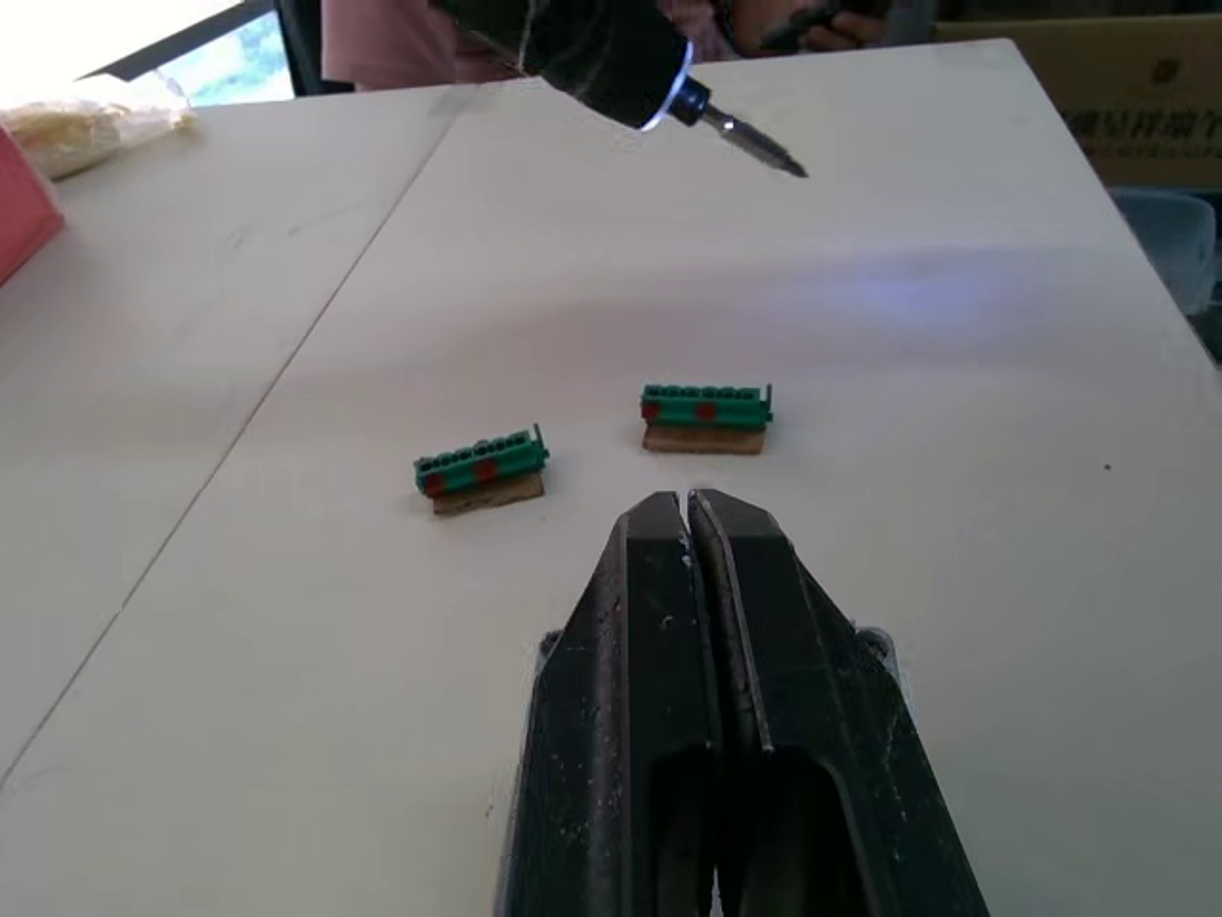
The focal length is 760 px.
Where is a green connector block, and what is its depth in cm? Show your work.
Pixel: (493, 459)
Opposite edges: (417, 481), (544, 445)
Span in the image = sqrt((544 - 417)**2 + (481 - 445)**2) = 132 px
Actual span ~ 4.6 cm
Depth = focal length * actual span / span in the image = 760 * 4.6 / 132 = 26.5 cm
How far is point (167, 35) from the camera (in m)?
1.017
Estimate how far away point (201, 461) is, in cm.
32.3
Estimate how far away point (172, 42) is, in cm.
102.8
